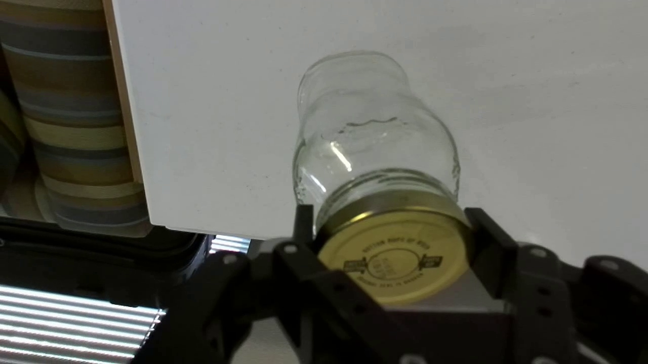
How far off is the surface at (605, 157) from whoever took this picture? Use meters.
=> 0.33 meters.
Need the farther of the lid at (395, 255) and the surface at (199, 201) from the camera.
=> The more distant is the surface at (199, 201).
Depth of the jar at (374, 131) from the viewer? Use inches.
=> 7 inches from the camera.
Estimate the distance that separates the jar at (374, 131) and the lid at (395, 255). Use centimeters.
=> ~6 centimeters
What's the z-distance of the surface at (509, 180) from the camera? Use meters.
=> I'd say 0.35 meters.
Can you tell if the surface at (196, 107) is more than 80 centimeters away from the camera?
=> no
